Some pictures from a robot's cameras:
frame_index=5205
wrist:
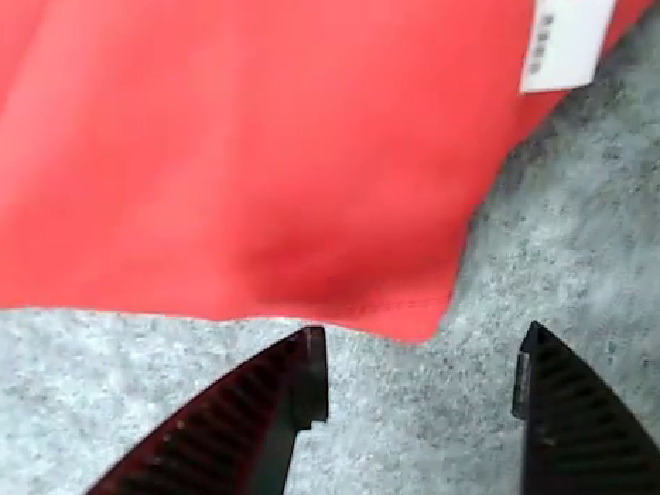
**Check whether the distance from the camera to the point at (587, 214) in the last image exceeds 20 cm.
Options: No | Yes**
No

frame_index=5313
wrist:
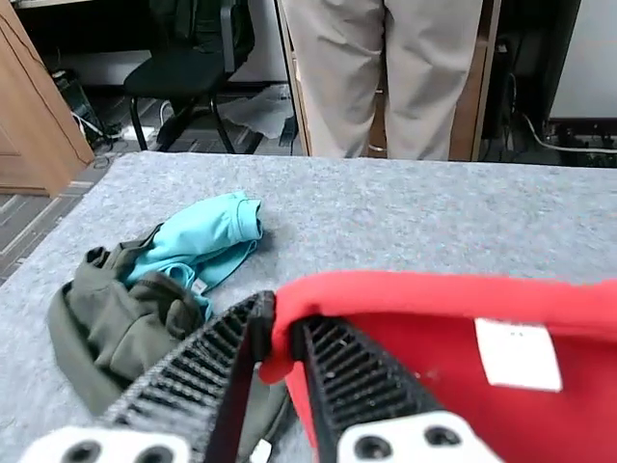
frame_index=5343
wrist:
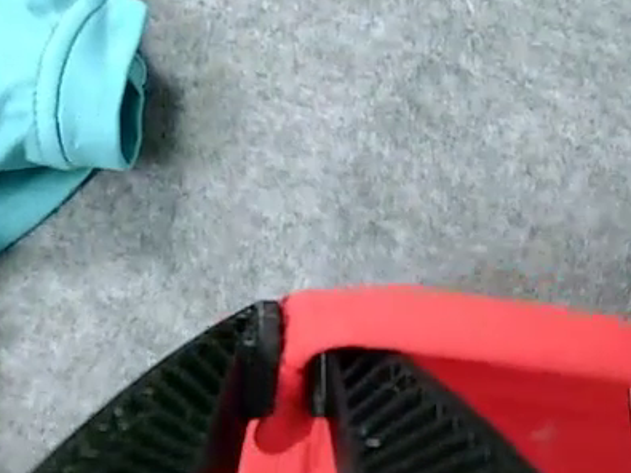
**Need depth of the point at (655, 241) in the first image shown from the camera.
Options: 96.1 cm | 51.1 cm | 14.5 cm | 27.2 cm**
14.5 cm

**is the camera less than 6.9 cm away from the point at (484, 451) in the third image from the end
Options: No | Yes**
No

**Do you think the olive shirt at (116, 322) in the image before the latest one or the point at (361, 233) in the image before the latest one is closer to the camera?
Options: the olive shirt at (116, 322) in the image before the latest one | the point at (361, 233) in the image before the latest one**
the olive shirt at (116, 322) in the image before the latest one

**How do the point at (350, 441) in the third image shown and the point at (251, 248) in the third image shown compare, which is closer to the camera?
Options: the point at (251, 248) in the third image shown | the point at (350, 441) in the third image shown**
the point at (350, 441) in the third image shown

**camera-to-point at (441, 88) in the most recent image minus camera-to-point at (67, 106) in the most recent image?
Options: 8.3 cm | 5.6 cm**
5.6 cm

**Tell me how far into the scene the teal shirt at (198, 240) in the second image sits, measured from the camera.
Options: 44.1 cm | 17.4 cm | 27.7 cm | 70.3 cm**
44.1 cm

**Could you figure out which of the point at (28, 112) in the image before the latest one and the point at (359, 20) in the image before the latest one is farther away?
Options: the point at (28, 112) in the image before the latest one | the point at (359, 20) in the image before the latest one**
the point at (28, 112) in the image before the latest one

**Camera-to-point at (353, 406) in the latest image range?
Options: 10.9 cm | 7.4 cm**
10.9 cm

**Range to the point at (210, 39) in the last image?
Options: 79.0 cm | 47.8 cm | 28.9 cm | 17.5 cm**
28.9 cm

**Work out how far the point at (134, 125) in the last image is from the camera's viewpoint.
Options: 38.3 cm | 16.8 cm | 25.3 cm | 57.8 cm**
25.3 cm

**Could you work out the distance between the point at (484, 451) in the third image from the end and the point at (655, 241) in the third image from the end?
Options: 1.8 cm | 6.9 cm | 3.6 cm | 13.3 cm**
6.9 cm

